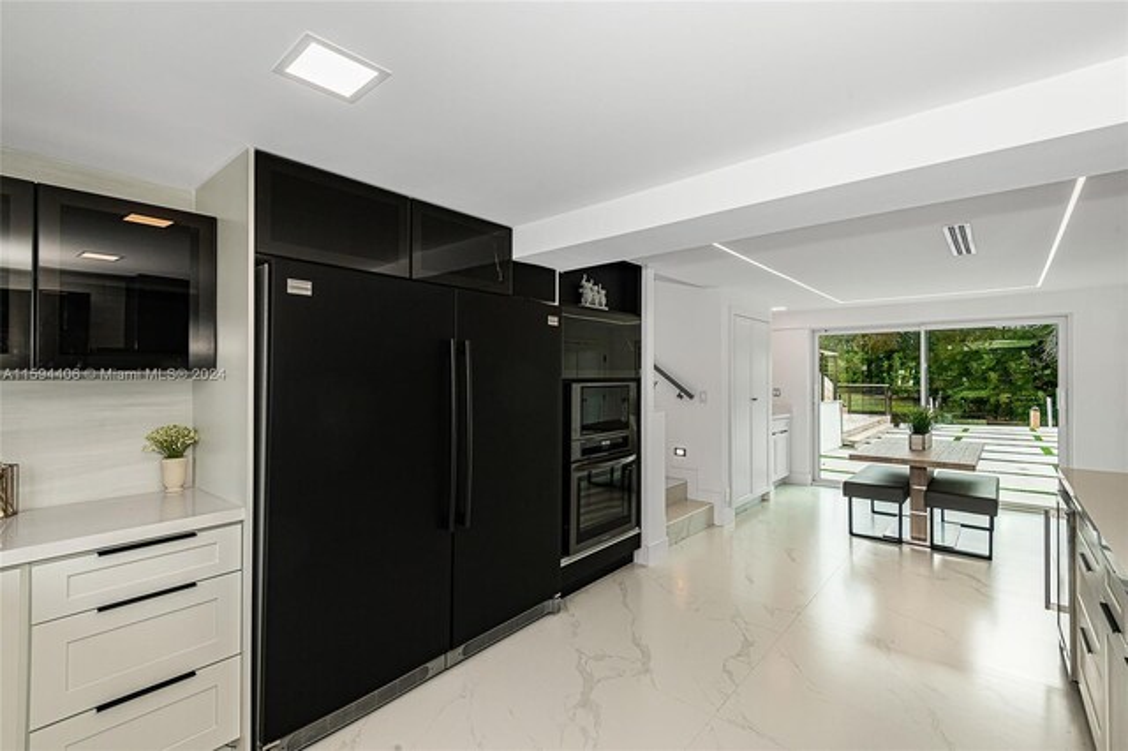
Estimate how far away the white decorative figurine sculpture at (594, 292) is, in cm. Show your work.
Edge pixels: (588, 275), (588, 307)
Real size: about 23.0 cm
Size in pixels = 307 - 275 = 32 px
Focal length: about 550 px
Depth = focal length * real size / size in pixels = 550 * 23.0 / 32 = 395.3 cm
